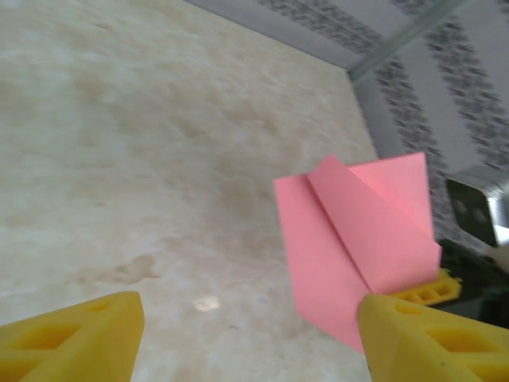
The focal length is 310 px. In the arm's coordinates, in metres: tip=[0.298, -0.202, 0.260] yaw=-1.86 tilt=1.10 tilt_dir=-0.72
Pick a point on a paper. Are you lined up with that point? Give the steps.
Paper: at (355, 223)
Where the gripper would land if it went straight down: (63, 338)
Error right in the picture ≈ 0.093 m
Error up in the picture ≈ 0.058 m
Picture right, in the arm's axes = (cos(yaw), sin(yaw)) = (cos(-1.86), sin(-1.86)) = (-0.285, -0.958)
Picture up, in the arm's axes = (-sin(yaw), cos(yaw)) = (0.958, -0.285)
Move = error right · picture right + error up · picture up = 0.093 · (-0.285, -0.958) + 0.058 · (0.958, -0.285) = (0.029, -0.106) m
Target = tip + move = (0.298, -0.202) + (0.029, -0.106) = (0.327, -0.308) m
Distance to move = √(0.029² + (-0.106)²) = 0.110 m
Lined up (within 0.02 m)? 0.110 ≥ 0.02, so no
